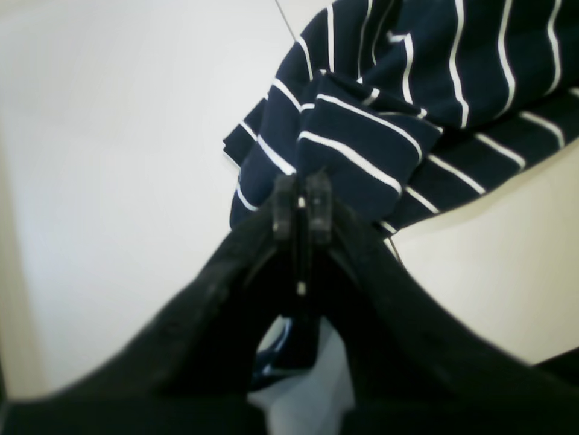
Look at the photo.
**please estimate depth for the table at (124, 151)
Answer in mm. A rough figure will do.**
about 279 millimeters

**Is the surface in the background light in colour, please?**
Yes, the surface is light in colour.

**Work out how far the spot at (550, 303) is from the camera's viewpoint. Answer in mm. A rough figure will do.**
about 198 millimeters

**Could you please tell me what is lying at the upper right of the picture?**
Dark striped fabric

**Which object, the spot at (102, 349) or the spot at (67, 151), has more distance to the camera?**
the spot at (67, 151)

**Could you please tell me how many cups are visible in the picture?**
None

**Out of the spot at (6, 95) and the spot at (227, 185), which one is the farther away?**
the spot at (6, 95)

